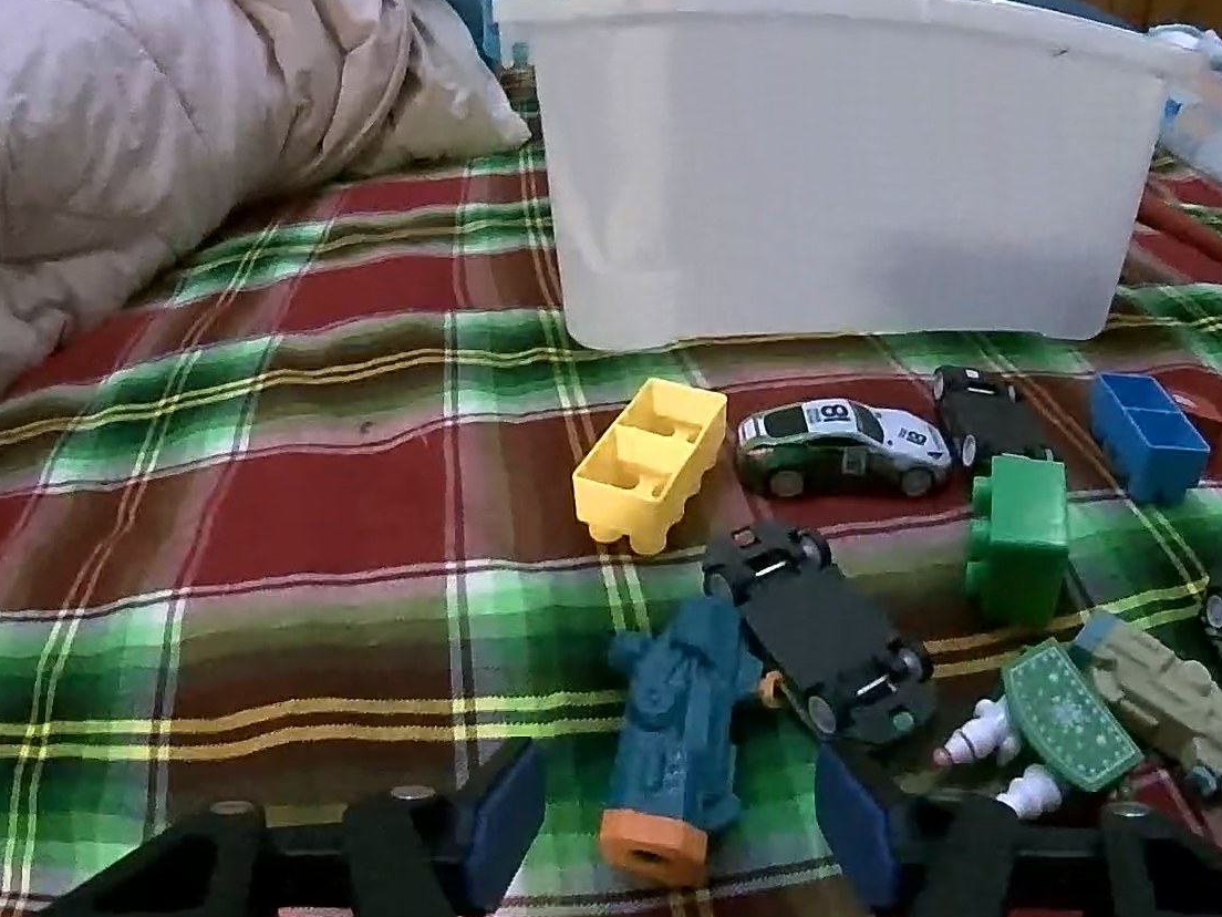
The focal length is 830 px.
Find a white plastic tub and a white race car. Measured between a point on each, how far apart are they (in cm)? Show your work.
White plastic tub: pixel (846, 160), depth ≈ 26.3 cm
White race car: pixel (840, 447), depth ≈ 22.9 cm
Offset across the image ≈ 11.1 cm
Depth offset = 26.3 − 22.9 = 3.4 cm
Distance = √(offset across the image² + depth offset²) = √(11.1² + 3.4²) = 11.6 cm
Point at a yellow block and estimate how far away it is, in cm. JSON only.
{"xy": [652, 464], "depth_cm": 21.4}
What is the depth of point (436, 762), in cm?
17.2
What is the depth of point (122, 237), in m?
0.364
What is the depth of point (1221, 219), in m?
0.510
